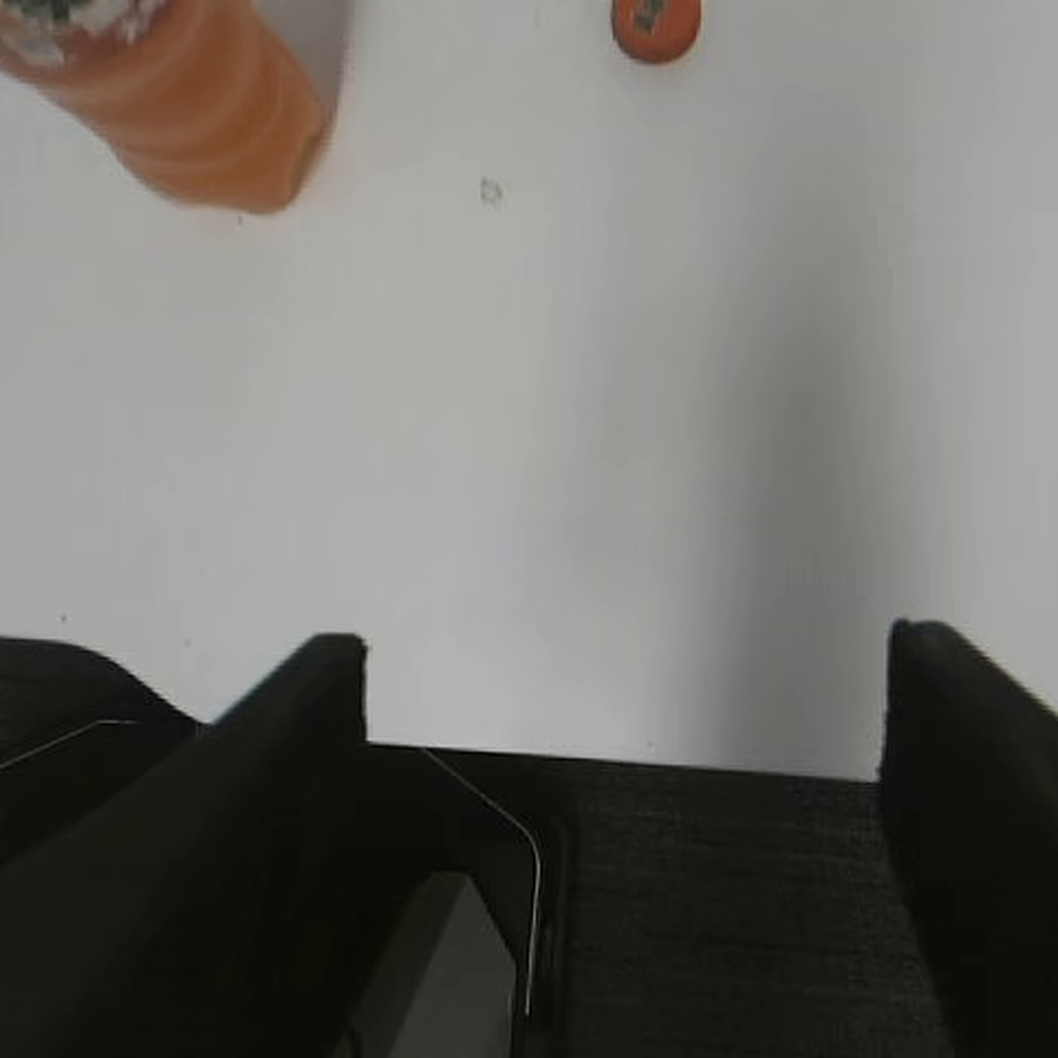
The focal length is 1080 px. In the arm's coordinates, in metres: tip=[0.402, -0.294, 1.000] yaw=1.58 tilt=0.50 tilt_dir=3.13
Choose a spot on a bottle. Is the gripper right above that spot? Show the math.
Bottle: at (188, 87)
Spot straight below the gripper: (611, 619)
Error right in the image ≈ -0.103 m
Error up in the image ≈ 0.133 m
Image right, in the arm's axes = (cos(yaw), sin(yaw)) = (cos(1.58), sin(1.58)) = (-0.009, 1.000)
Image up, in the arm's axes = (-sin(yaw), cos(yaw)) = (-1.000, -0.009)
Move = error right × image right + error up × image up = -0.103 × (-0.009, 1.000) + 0.133 × (-1.000, -0.009) = (-0.132, -0.104) m
Goal = tip + move = (0.402, -0.294) + (-0.132, -0.104) = (0.270, -0.398) m
Distance to move = √((-0.132)² + (-0.104)²) = 0.168 m
Lined up (within 0.02 m)? 0.168 ≥ 0.02, so no
